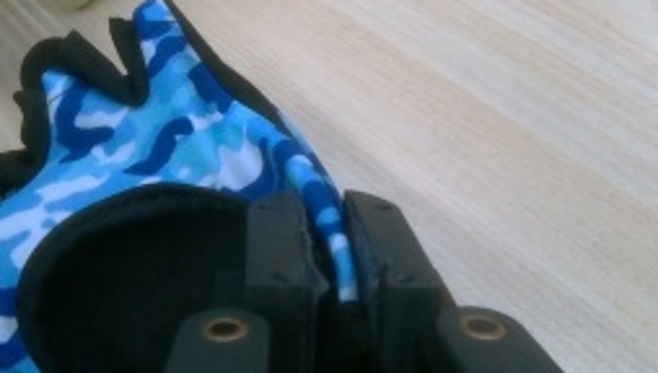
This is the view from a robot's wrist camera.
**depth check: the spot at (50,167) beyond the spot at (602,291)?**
no

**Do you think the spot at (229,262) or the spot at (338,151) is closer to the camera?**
the spot at (229,262)

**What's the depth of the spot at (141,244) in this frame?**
89 mm

